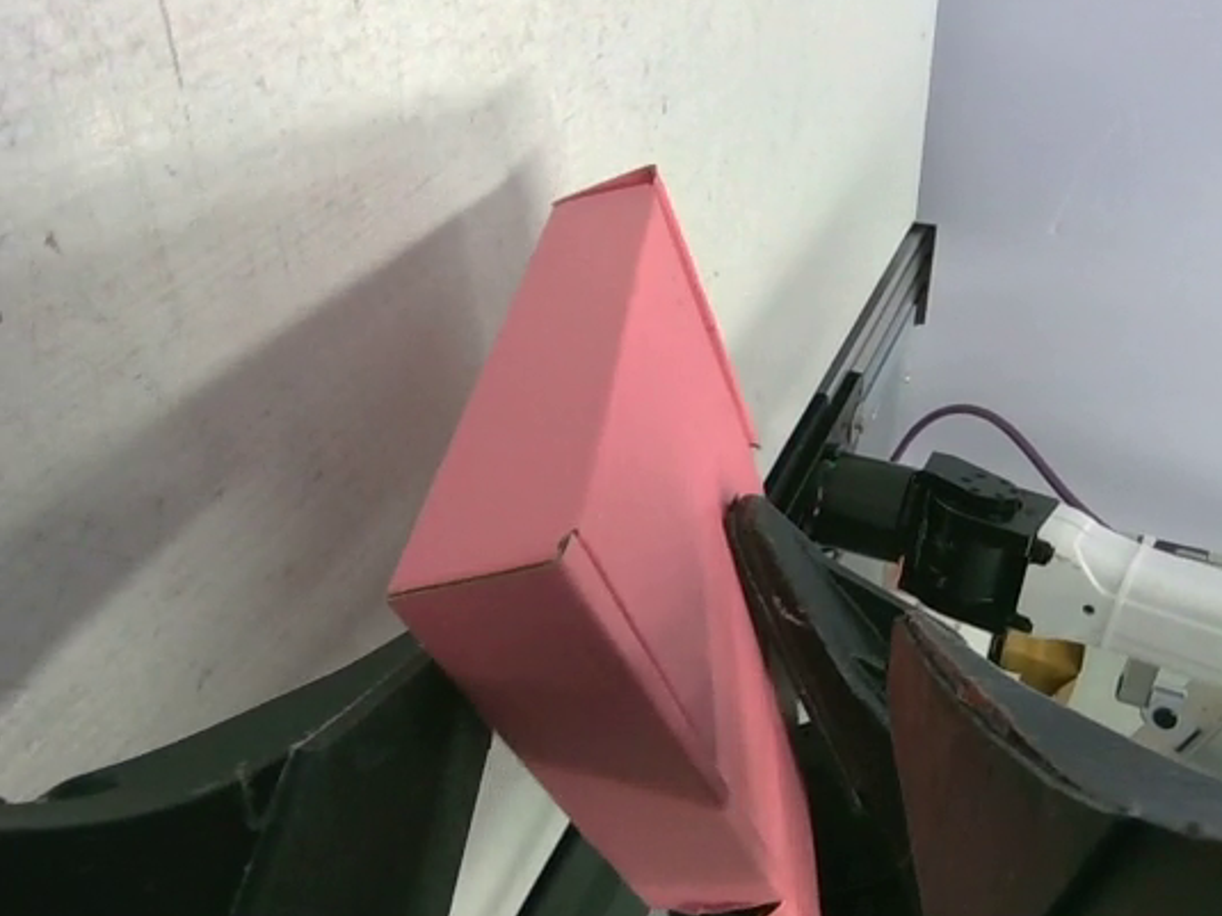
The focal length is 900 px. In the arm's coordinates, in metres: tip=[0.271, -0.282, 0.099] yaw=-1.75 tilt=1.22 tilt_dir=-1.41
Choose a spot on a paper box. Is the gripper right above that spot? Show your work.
Paper box: at (567, 579)
Where the gripper would land: (691, 625)
Error right in the picture ~ -0.034 m
Error up in the picture ~ 0.032 m
Picture right, in the arm's axes = (cos(yaw), sin(yaw)) = (cos(-1.75), sin(-1.75)) = (-0.178, -0.984)
Picture up, in the arm's axes = (-sin(yaw), cos(yaw)) = (0.984, -0.178)
Move = error right * picture right + error up * picture up = -0.034 * (-0.178, -0.984) + 0.032 * (0.984, -0.178) = (0.038, 0.028) m
Target = tip + move = (0.271, -0.282) + (0.038, 0.028) = (0.309, -0.254) m
Distance to move = sqrt(0.038**2 + 0.028**2) = 0.047 m
Lined up (within 0.02 m)? 0.047 >= 0.02, so no
